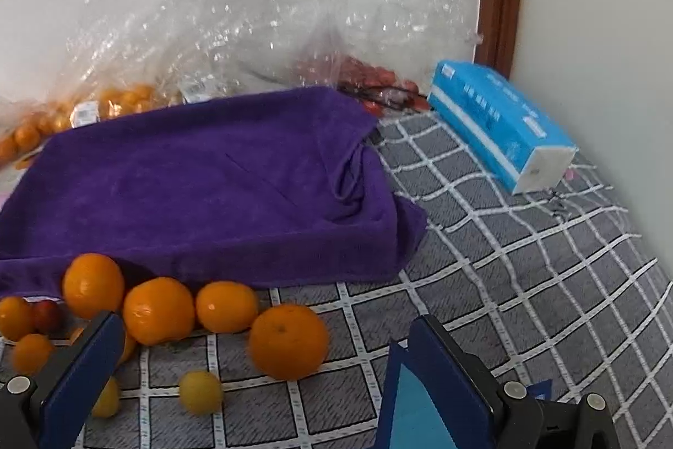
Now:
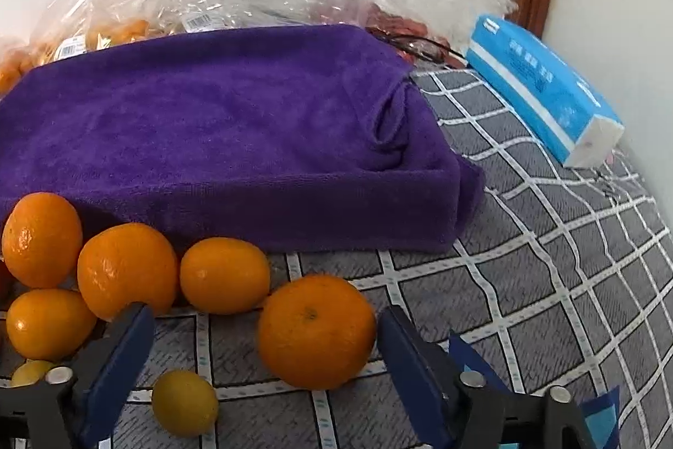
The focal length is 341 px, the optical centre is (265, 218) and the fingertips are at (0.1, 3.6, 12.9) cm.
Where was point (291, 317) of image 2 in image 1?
[267, 333]
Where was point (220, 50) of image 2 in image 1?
[215, 116]
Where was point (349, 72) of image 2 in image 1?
[320, 133]
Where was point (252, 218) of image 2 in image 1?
[245, 266]
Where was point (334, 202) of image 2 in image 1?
[300, 252]
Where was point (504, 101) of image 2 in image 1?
[459, 140]
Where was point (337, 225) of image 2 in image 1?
[304, 267]
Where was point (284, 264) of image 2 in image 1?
[268, 296]
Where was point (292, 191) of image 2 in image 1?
[271, 246]
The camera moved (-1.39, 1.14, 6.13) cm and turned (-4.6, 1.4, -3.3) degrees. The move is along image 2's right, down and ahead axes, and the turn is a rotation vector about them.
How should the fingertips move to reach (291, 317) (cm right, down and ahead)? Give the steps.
Same point in image 1: (267, 333)
Lens distortion: small
With the camera's turn undone = (267, 333) rotated by (4.6, -1.4, 3.3) degrees = (253, 303)
Disparity in x = 253 − 291 = -38 px
Pixels from centre = 253 − 265 = -12 px
Depth = (focal length × move right − pixels from centre × move ahead) / disparity = (341 × (-1.39) − (-12) × 6.13) / (-38) = (-473.99 − (-73.56)) / (-38) = -400.43 / (-38) = 10.5 cm
Right of the camera = (x − centre x) × depth / focal length = (291 − 265) × 10.5 / 341 = 0.8 cm
Down from the camera = (y − centre y) × depth / focal length = (317 − 218) × 10.5 / 341 = 3.0 cm
From the fingertips = (right, down, depth) − fingertips = (0.8, 3.0, 10.5) − (0.1, 3.6, 12.9) = (0.7, -0.6, -2.4) cm
If I closed now, would that point be between the fingertips? maybe
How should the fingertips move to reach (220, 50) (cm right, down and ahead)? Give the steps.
Same point in image 1: (215, 116)
Lens distortion: too large to triangulate
Depth ≈ 27.4 cm
Right of the camera ≈ -4.0 cm
Down from the camera ≈ -14.9 cm
From the fingertips = (right, down, depth) − fingertips = (-4.0, -14.9, 27.4) − (0.1, 3.6, 12.9) = (-4.1, -18.5, 14.5) cm
If I closed now, would that point be between the fingertips? no
